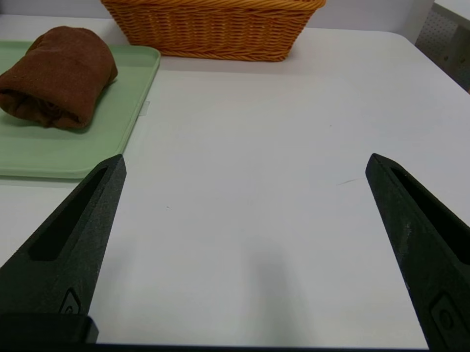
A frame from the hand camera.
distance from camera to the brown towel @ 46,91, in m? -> 0.274 meters
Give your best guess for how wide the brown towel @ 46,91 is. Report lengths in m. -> 0.115 meters
